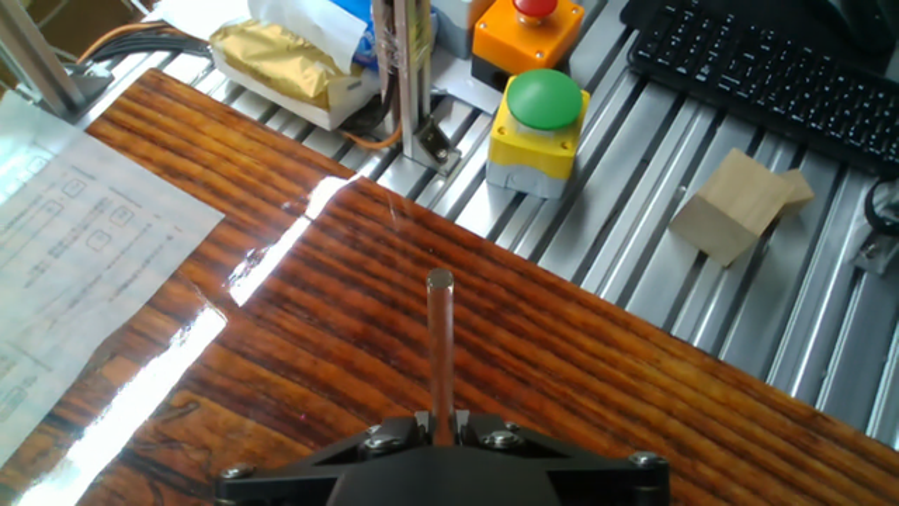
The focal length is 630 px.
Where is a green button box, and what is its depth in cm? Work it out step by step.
Position in the image: (541, 125)
Edge pixels: (521, 190), (551, 70)
Size in the image = √((551 - 521)² + (190 - 70)²) = 124 px
Real size ≈ 10.3 cm
Distance = focal length · real size / size in the image = 630 · 10.3 / 124 = 52.3 cm
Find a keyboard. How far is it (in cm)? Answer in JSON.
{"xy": [787, 63], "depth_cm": 62.0}
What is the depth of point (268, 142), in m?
0.57
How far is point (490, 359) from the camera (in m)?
0.49
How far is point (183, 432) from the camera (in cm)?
45.4
